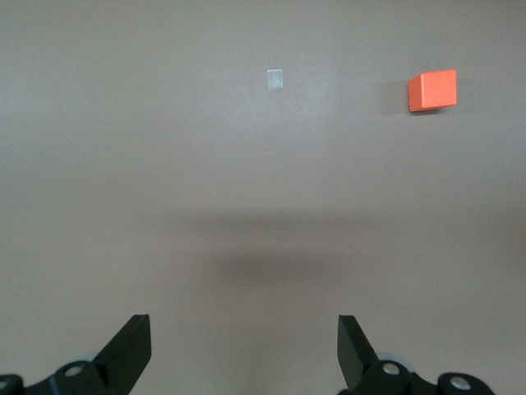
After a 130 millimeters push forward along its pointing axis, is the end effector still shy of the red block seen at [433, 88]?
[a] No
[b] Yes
[b]
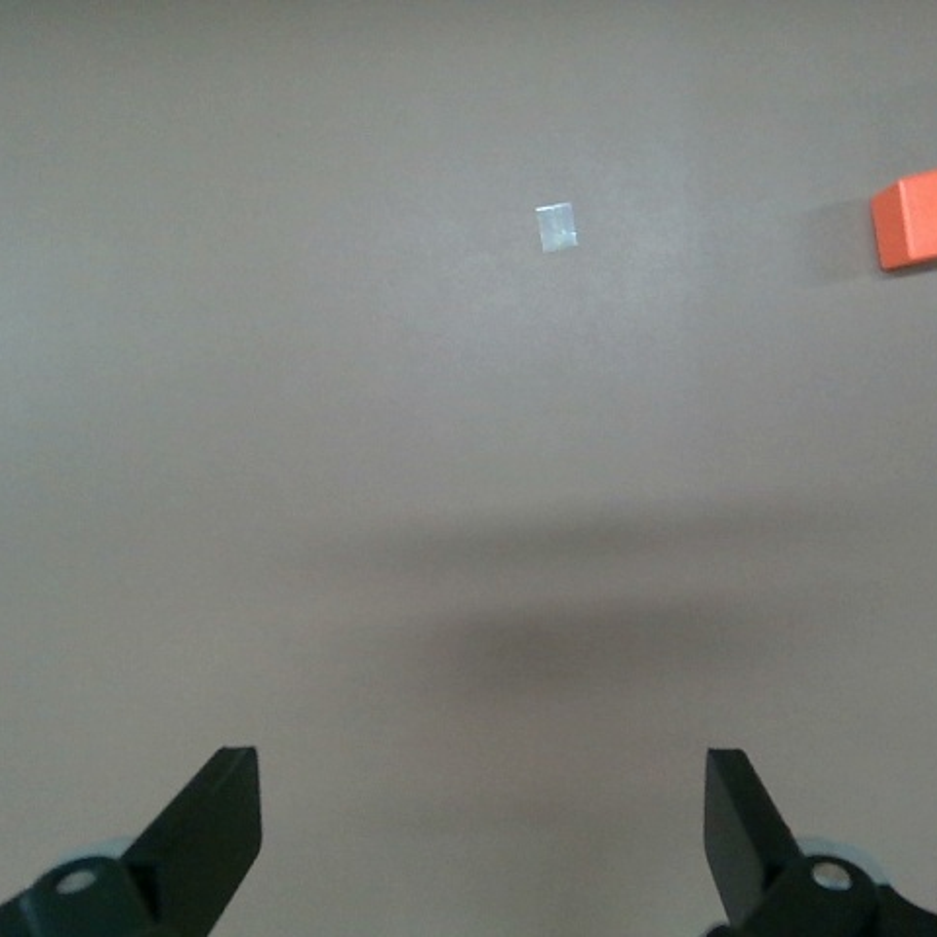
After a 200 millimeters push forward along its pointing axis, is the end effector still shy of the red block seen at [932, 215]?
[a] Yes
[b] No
[a]
